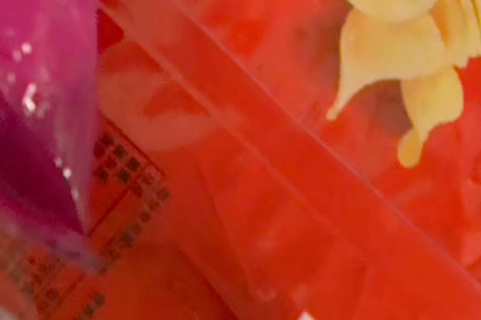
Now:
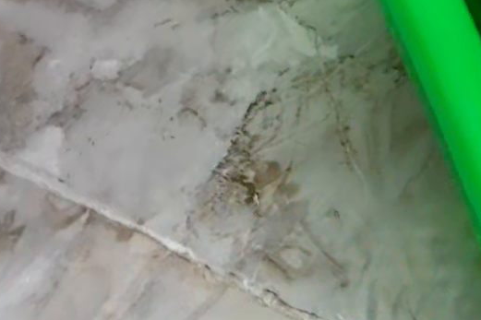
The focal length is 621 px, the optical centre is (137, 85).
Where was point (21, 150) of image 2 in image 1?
out of view
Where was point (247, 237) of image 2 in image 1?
out of view
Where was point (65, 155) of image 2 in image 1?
out of view
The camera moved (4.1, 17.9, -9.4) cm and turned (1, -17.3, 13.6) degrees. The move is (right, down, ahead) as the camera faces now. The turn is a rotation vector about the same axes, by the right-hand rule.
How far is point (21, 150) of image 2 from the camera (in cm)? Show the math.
Match in image 1: out of view, so can't triangulate
Depth ~ 24.0 cm
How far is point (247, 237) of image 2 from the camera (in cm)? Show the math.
Match in image 1: out of view, so can't triangulate
Depth ~ 23.3 cm
